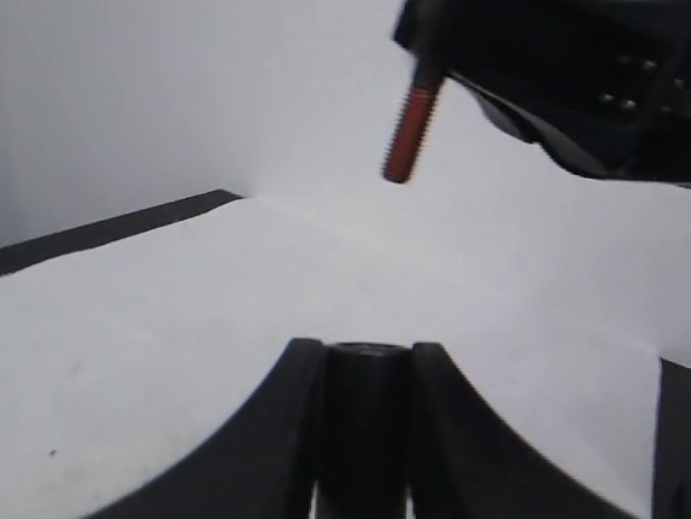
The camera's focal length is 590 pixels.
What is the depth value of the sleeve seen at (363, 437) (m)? 0.109
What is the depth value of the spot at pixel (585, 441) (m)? 0.517
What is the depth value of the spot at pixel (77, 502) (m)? 0.370
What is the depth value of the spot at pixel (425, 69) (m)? 0.161
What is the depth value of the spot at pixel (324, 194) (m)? 0.856
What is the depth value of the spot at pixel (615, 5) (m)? 0.165
